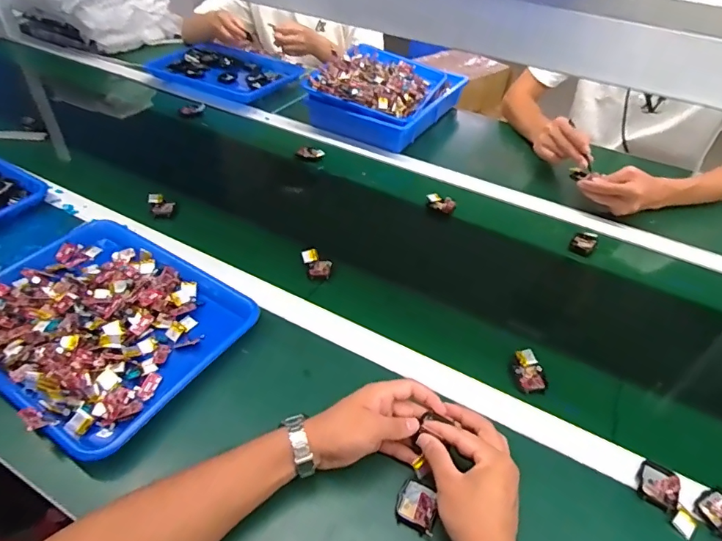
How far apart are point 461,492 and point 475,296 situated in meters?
0.487

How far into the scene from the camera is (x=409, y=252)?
2.735ft

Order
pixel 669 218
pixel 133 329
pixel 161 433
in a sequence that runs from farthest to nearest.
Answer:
pixel 669 218 → pixel 133 329 → pixel 161 433

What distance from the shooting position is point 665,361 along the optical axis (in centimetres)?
110.5

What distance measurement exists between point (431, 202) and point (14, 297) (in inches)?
24.14

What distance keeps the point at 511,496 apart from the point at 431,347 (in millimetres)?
469

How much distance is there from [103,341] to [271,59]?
0.894 m

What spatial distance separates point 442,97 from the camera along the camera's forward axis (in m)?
0.994

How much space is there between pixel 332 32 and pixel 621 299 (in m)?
1.016

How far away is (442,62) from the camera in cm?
240.5

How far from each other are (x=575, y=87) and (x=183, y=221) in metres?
0.931

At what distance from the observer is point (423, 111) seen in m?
0.947

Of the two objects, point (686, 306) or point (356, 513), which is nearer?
point (356, 513)

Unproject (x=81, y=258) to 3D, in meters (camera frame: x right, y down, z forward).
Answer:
(-0.398, -0.017, 0.669)

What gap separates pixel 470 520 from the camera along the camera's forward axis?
15.13 inches

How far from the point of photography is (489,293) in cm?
84.9

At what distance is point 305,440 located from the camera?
43.4 centimetres

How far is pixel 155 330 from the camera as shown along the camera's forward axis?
1.884 ft

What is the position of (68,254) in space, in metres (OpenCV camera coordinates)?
(-0.412, -0.022, 0.664)

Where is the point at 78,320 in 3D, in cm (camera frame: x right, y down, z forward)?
(-33.0, 5.9, 55.0)

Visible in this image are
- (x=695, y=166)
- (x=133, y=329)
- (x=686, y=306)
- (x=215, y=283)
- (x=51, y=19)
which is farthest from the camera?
(x=51, y=19)

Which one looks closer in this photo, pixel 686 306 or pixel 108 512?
pixel 108 512
